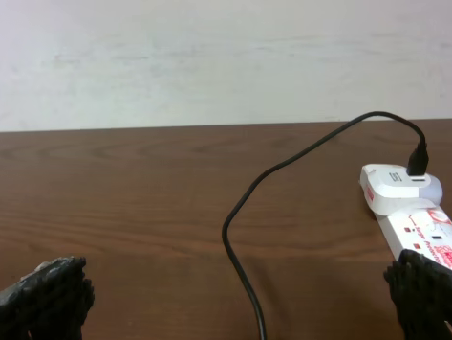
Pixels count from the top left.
The white adapter located at column 401, row 195 sits 27.1 centimeters from the gripper's fingertips.
